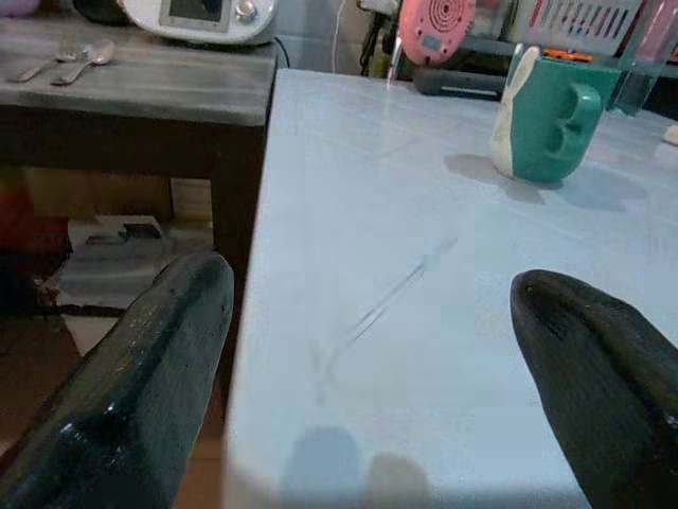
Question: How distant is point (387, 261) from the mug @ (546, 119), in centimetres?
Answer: approx. 20.0 cm

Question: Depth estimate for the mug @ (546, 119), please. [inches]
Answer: approx. 13.1 in

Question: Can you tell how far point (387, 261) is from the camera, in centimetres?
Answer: approx. 23.5 cm

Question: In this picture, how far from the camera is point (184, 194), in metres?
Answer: approx. 1.057 m

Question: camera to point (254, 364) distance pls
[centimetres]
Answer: approx. 16.2 cm

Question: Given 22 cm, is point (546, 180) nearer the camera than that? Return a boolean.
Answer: false

